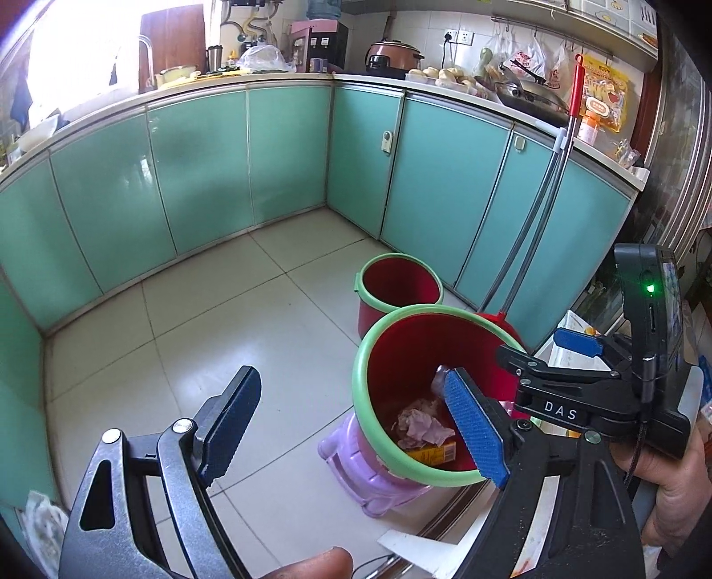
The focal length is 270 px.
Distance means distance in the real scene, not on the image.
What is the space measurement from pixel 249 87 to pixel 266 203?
1.896 ft

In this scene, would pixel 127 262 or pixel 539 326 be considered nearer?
pixel 539 326

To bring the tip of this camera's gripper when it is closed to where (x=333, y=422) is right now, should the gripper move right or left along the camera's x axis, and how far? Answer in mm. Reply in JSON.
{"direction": "left", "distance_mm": 47}

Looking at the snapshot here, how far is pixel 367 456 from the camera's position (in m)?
0.401

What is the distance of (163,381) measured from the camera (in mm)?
691

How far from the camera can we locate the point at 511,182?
688 millimetres

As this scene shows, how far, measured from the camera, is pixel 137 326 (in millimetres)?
811

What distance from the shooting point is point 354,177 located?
120.8cm

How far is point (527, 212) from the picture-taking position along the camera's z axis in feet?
2.259

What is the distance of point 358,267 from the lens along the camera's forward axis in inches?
46.01

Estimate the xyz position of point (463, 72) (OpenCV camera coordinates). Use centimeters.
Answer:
(43.3, -84.7, 72.9)

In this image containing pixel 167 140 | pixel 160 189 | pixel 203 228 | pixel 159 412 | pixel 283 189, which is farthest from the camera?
pixel 283 189

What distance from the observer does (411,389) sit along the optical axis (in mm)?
477

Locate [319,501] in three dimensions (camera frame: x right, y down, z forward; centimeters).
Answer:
(-7.7, 51.7, 52.9)

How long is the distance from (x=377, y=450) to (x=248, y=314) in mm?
797

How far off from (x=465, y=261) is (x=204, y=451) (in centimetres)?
102.6

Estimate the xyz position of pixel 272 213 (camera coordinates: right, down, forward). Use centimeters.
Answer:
(-39.1, -39.8, 129.4)

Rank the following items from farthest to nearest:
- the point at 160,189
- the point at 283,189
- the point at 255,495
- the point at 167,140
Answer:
1. the point at 283,189
2. the point at 160,189
3. the point at 167,140
4. the point at 255,495

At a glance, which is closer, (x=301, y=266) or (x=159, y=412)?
(x=159, y=412)

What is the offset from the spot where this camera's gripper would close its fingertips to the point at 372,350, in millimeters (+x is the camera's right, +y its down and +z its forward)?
(26, 32, 183)

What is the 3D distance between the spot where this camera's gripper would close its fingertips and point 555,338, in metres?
0.217

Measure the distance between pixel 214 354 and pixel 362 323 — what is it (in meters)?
0.491

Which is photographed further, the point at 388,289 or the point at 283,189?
the point at 283,189

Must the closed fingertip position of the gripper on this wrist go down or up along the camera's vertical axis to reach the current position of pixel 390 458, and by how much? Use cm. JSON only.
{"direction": "down", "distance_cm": 12.7}

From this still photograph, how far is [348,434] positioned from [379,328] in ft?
0.899

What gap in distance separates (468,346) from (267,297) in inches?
30.80

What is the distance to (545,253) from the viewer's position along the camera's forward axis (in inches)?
27.26
